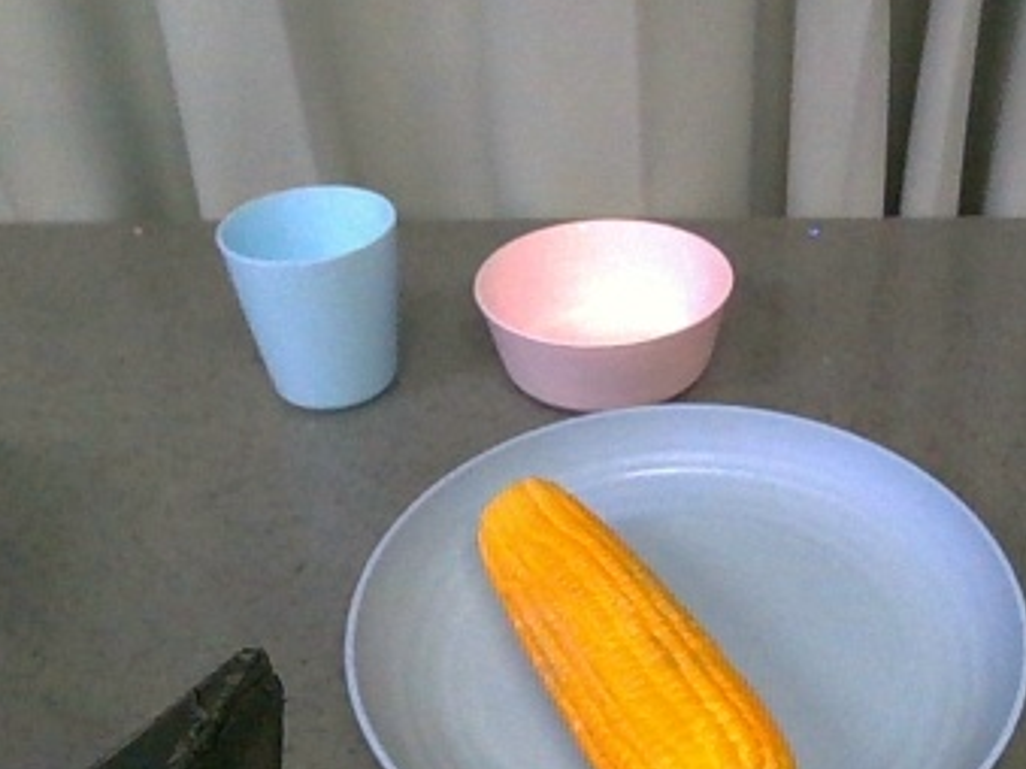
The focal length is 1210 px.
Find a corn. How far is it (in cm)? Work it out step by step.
Position in the image: (679, 734)
Edges: (560, 710), (696, 625)
Span in pixels = √((696 − 560)² + (710 − 625)²) = 160 px
Real span ≈ 4.8 cm
Distance = focal length × real span ÷ span in pixels = 1210 × 4.8 ÷ 160 = 36.3 cm
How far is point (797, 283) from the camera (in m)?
0.659
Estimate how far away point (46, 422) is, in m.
0.548
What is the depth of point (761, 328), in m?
0.616
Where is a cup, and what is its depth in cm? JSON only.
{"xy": [316, 310], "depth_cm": 51.7}
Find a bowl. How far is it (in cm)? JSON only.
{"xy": [603, 310], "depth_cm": 61.3}
